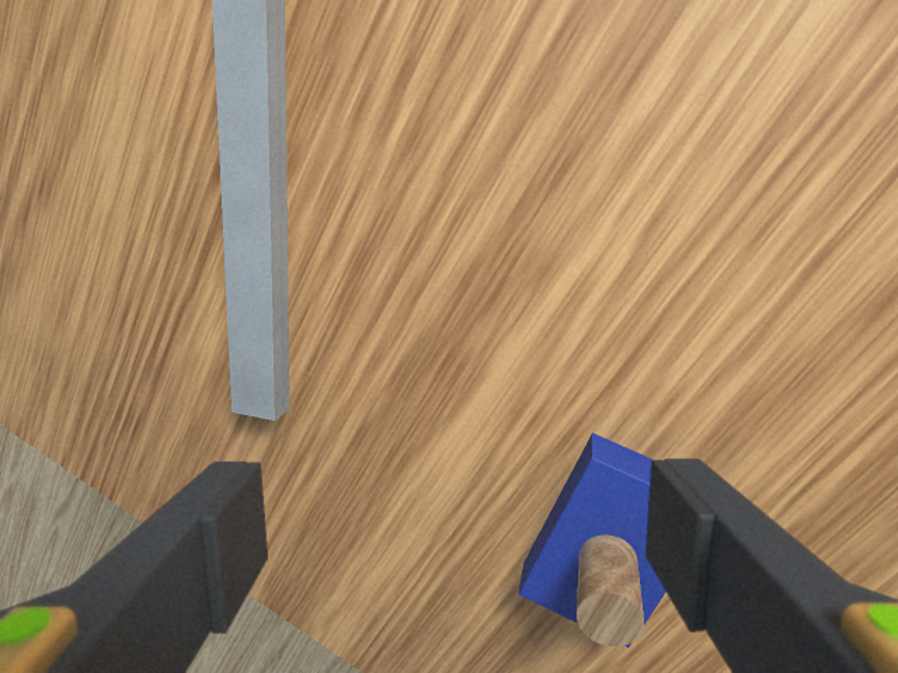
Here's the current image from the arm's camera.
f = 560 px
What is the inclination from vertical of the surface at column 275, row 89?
Approx. 0°
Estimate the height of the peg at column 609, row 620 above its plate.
Approx. 3 centimetres
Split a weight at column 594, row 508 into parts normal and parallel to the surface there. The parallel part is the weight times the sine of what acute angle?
Approx. 0°
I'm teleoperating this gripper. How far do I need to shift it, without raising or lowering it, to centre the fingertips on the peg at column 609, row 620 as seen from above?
Approx. 9 centimetres
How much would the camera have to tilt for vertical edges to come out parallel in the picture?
Approx. 68°
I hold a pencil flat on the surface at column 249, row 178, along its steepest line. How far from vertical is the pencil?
Approx. 90°
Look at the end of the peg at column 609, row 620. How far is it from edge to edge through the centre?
Approx. 2 centimetres
